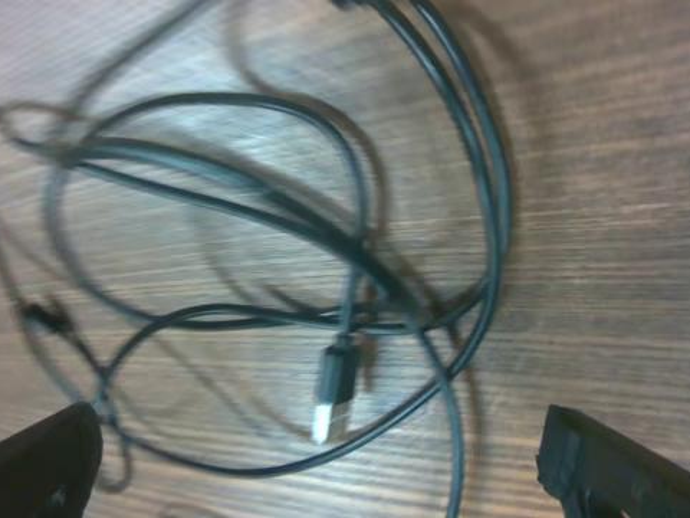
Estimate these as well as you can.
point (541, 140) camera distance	11.0 cm.
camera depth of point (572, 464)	8.6 cm.
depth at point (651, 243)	10.7 cm.
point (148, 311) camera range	18.6 cm.
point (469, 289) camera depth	12.9 cm.
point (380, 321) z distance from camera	14.3 cm.
